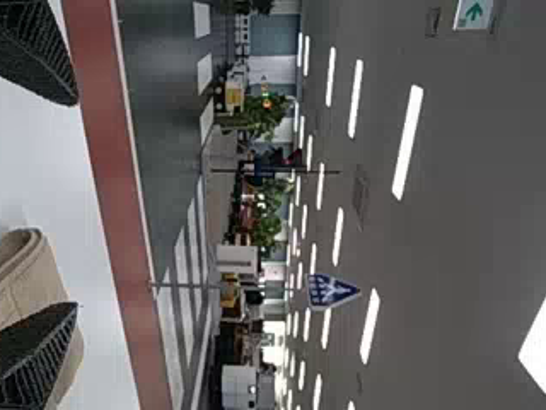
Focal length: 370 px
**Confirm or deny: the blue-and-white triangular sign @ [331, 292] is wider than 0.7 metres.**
Nope.

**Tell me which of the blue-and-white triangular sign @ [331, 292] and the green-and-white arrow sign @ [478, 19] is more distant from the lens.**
The blue-and-white triangular sign.

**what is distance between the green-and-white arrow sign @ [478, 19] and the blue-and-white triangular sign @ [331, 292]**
2371 millimetres.

